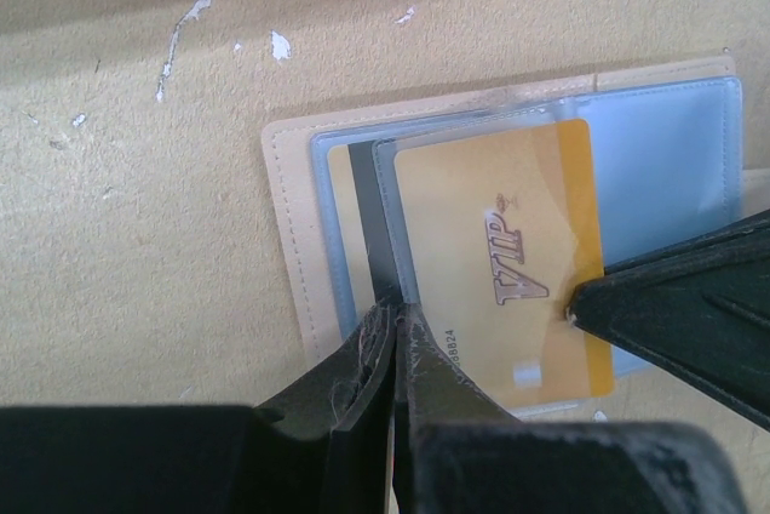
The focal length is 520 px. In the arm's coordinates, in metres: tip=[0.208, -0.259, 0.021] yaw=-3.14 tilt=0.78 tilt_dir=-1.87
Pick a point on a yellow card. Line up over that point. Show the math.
Yellow card: pixel (496, 189)
Spot straight below the gripper: (388, 306)
Error right in the image ≈ 0.028 m
Error up in the image ≈ 0.036 m
Image right, in the arm's axes = (cos(yaw), sin(yaw)) = (cos(-3.14), sin(-3.14)) = (-1.000, -0.002)
Image up, in the arm's axes = (-sin(yaw), cos(yaw)) = (0.002, -1.000)
Move = error right × image right + error up × image up = 0.028 × (-1.000, -0.002) + 0.036 × (0.002, -1.000) = (-0.028, -0.036) m
New position = tip + move = (0.208, -0.259) + (-0.028, -0.036) = (0.180, -0.295) m
Length of the move = √((-0.028)² + (-0.036)²) = 0.046 m
Lined up to begin with (within 0.02 m)? 0.046 ≥ 0.02, so no
